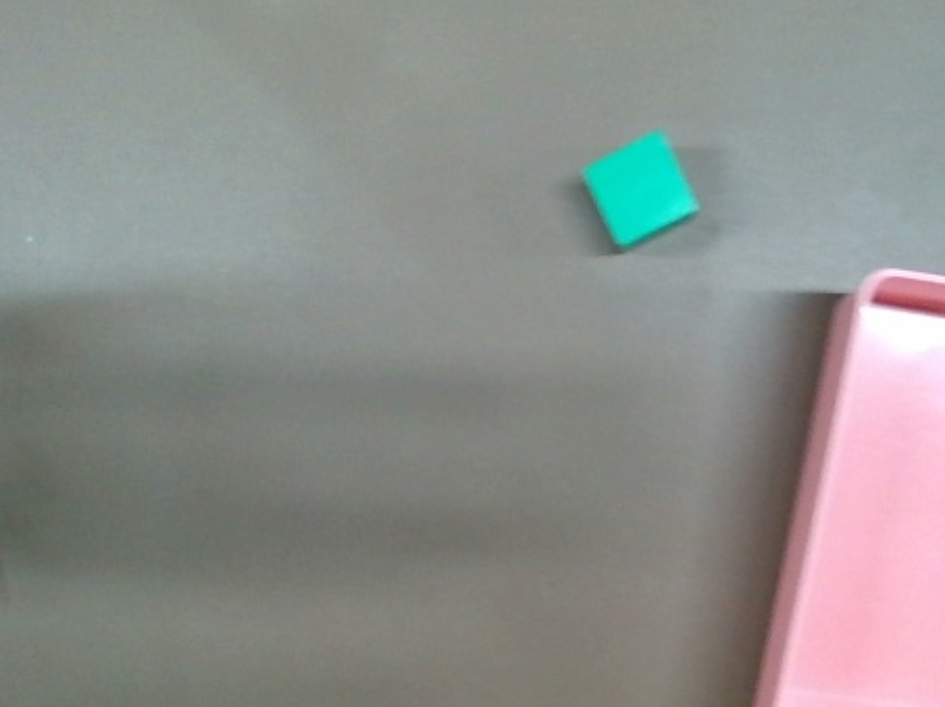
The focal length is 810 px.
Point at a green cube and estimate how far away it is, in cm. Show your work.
Position in the image: (642, 190)
Endpoints: (620, 148), (659, 229)
Size in the image = sqrt((659 - 620)^2 + (229 - 148)^2) = 90 px
Real size: about 4.9 cm
Depth = focal length * real size / size in the image = 810 * 4.9 / 90 = 44.1 cm
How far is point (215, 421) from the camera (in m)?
0.55
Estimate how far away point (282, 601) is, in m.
0.57
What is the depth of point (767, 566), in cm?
53.2
